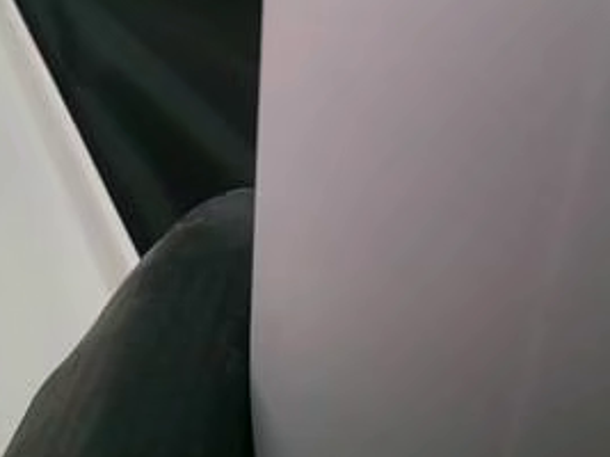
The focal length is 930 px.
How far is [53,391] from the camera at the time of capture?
2.44 inches

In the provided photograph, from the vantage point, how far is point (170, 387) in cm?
6.0

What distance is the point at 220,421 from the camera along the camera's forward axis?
0.060m

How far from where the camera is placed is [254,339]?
0.205 feet

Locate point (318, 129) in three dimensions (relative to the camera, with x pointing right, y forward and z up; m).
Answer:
(0.001, 0.053, 0.006)

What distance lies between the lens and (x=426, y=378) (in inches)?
2.12

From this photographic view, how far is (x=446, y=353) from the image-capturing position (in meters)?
0.053

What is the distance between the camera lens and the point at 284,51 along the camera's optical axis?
0.179 feet

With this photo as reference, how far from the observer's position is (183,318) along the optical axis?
0.064 metres

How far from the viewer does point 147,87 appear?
330 millimetres
